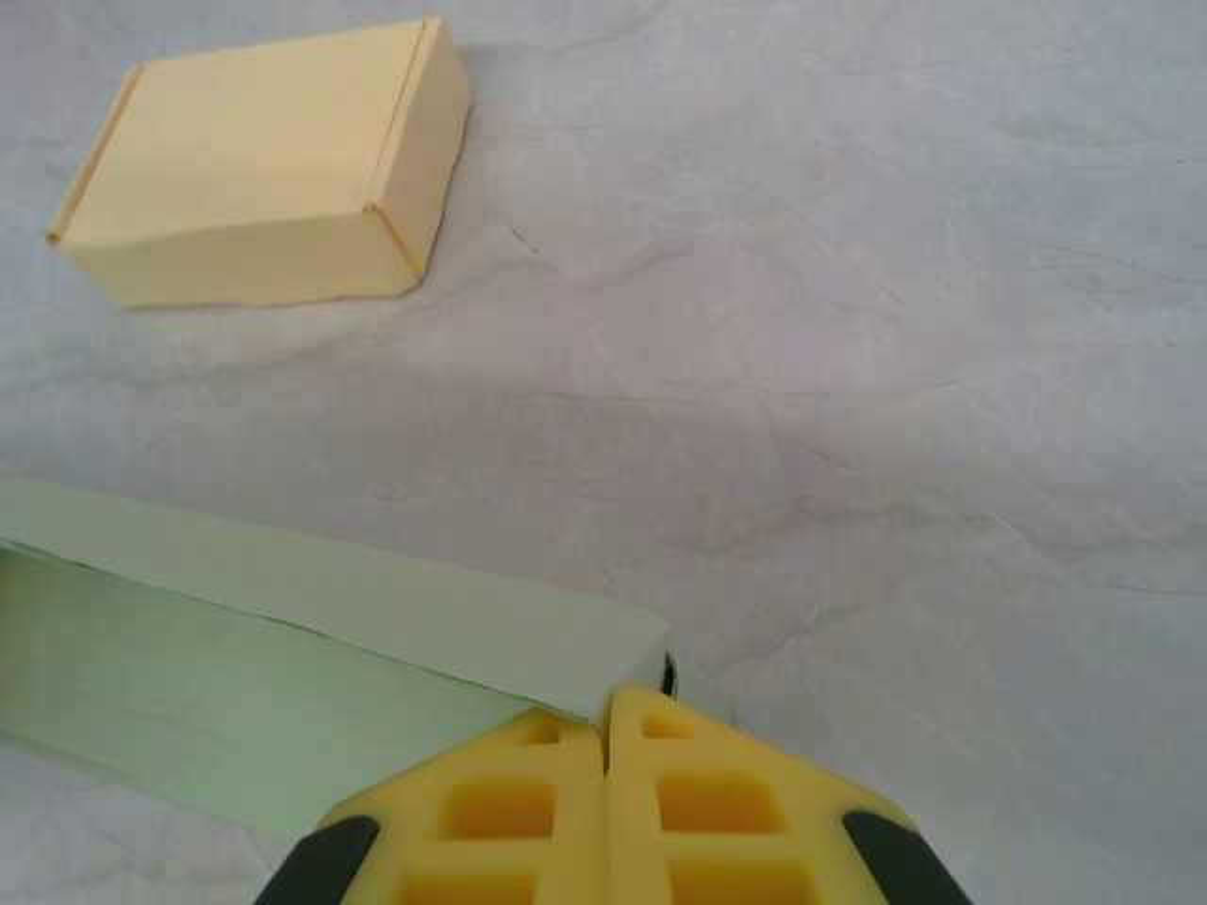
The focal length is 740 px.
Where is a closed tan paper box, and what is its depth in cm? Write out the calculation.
Location: (257, 170)
Opposite edges: (72, 184), (459, 154)
Apparent size = √((459 - 72)² + (184 - 154)²) = 388 px
Real size ≈ 16.1 cm
Distance = focal length · real size / apparent size = 740 · 16.1 / 388 = 30.7 cm
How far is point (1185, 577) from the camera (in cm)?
19.1
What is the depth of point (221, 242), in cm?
28.1
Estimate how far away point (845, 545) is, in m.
0.21
